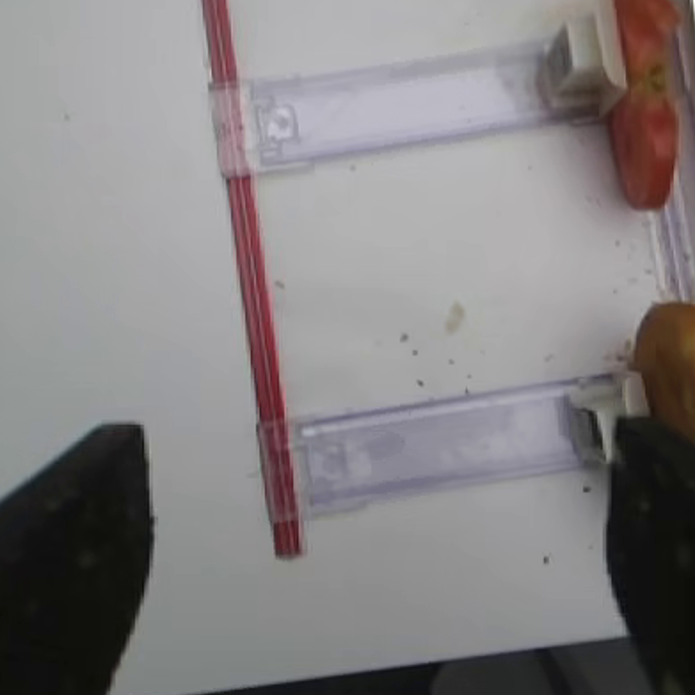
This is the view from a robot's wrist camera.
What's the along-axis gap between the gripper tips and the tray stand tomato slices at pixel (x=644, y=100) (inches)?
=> Close to 7.8 inches.
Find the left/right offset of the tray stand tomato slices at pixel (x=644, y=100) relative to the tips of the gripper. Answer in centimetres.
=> It comes to 9.4 centimetres right.
